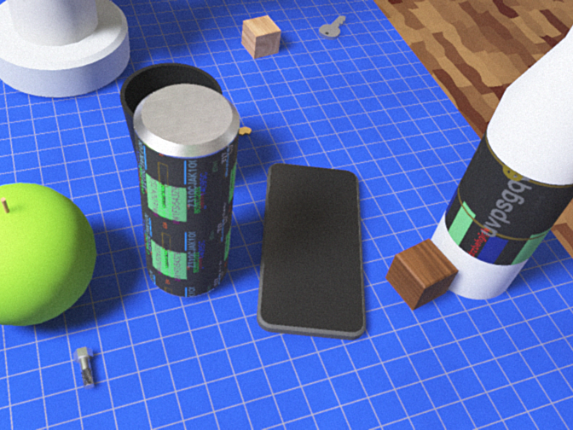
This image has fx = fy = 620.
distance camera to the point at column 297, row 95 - 21.0 inches
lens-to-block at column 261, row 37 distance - 21.4 inches
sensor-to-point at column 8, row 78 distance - 19.2 inches
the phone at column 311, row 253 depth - 16.4 inches
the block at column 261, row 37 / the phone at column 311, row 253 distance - 8.8 inches
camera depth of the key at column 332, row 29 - 23.5 inches
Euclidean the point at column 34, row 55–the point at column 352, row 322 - 12.4 inches
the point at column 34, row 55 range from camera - 18.6 inches
